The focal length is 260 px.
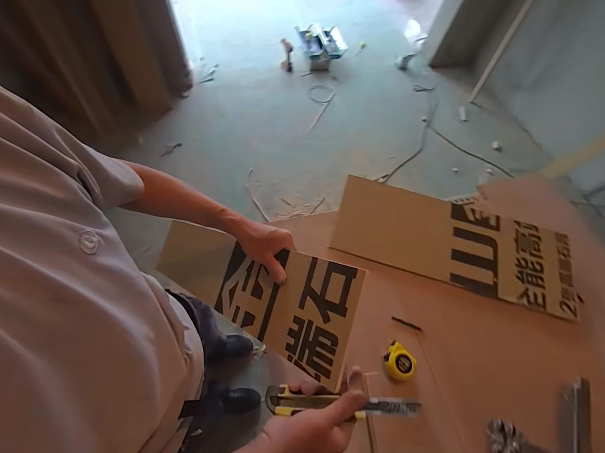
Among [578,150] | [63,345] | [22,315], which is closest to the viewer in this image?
[22,315]

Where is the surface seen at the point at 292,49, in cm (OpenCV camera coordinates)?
(-7.8, -137.8, 199.1)

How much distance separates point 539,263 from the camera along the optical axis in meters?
0.774

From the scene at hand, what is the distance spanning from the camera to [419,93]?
2254 mm

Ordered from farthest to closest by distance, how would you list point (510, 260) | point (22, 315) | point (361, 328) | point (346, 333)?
point (510, 260), point (361, 328), point (346, 333), point (22, 315)

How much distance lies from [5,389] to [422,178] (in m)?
2.016

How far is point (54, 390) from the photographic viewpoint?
20.3 cm

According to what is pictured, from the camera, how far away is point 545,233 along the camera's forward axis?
2.656 ft

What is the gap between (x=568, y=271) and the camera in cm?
77.0

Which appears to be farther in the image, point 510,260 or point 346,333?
point 510,260

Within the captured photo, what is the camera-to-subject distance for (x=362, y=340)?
26.84 inches

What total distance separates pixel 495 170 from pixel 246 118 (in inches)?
73.01

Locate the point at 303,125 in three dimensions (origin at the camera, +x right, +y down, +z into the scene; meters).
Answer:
(0.010, -0.755, 1.914)

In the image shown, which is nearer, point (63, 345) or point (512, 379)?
point (63, 345)

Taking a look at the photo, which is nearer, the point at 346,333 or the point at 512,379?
the point at 346,333

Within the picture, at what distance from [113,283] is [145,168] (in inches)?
9.08

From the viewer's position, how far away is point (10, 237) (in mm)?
187

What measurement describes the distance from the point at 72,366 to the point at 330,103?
2.145m

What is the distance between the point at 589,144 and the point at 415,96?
1227mm

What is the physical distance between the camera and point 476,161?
1.835 meters

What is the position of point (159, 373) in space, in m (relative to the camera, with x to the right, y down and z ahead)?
(-0.176, 0.182, 0.316)

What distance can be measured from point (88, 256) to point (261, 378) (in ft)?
3.789

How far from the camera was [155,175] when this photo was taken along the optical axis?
43.4 cm
